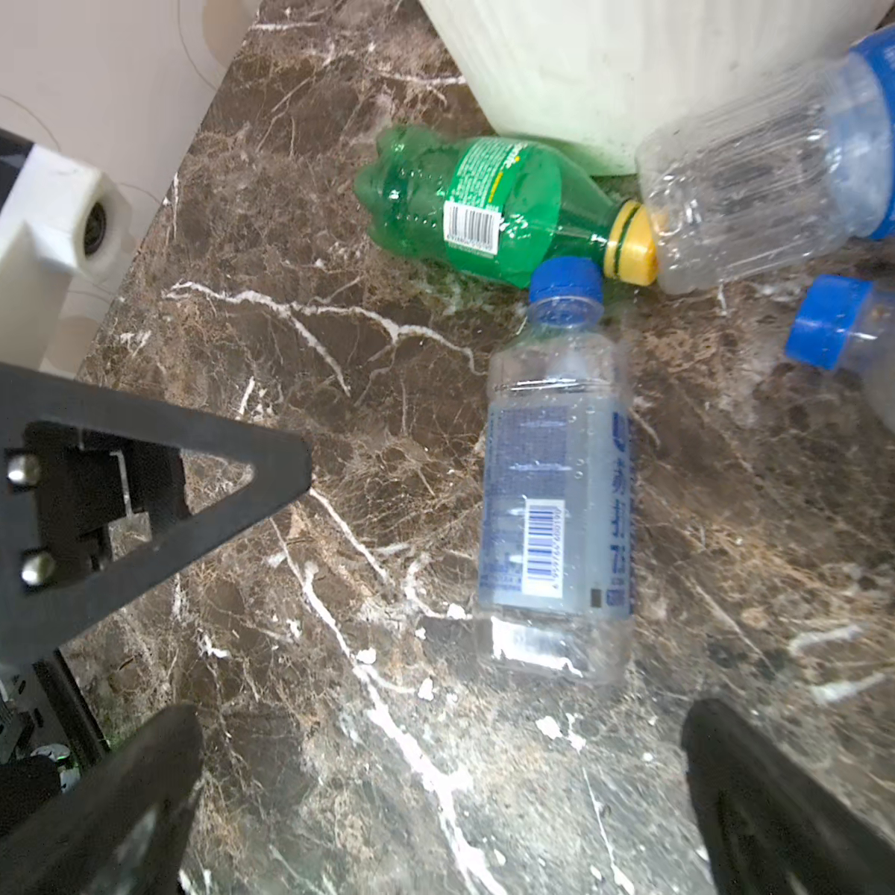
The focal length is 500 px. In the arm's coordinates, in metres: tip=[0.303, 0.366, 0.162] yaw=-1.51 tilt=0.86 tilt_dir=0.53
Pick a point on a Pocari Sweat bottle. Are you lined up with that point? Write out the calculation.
Pocari Sweat bottle: at (555, 557)
Going straight down, the gripper lands at: (564, 666)
Offset right in the picture ≈ -0.001 m
Offset up in the picture ≈ 0.035 m
Picture right, in the arm's axes = (cos(yaw), sin(yaw)) = (cos(-1.51), sin(-1.51)) = (0.061, -0.998)
Picture up, in the arm's axes = (-sin(yaw), cos(yaw)) = (0.998, 0.061)
Move = offset right × picture right + offset up × picture up = -0.001 × (0.061, -0.998) + 0.035 × (0.998, 0.061) = (0.035, 0.003) m
Goal = tip + move = (0.303, 0.366) + (0.035, 0.003) = (0.338, 0.369) m
Length of the move = √(0.035² + 0.003²) = 0.035 m
Lined up (within 0.02 m)? 0.035 ≥ 0.02, so no
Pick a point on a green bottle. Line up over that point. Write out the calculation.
Green bottle: at (485, 203)
Going straight down, the gripper lands at: (564, 666)
Offset right in the picture ≈ -0.020 m
Offset up in the picture ≈ 0.182 m
Picture right, in the arm's axes = (cos(yaw), sin(yaw)) = (cos(-1.51), sin(-1.51)) = (0.061, -0.998)
Picture up, in the arm's axes = (-sin(yaw), cos(yaw)) = (0.998, 0.061)
Move = offset right × picture right + offset up × picture up = -0.020 × (0.061, -0.998) + 0.182 × (0.998, 0.061) = (0.180, 0.031) m
Goal = tip + move = (0.303, 0.366) + (0.180, 0.031) = (0.483, 0.397) m
Length of the move = √(0.180² + 0.031²) = 0.183 m
Already lined up (within 0.02 m)? 0.183 ≥ 0.02, so no
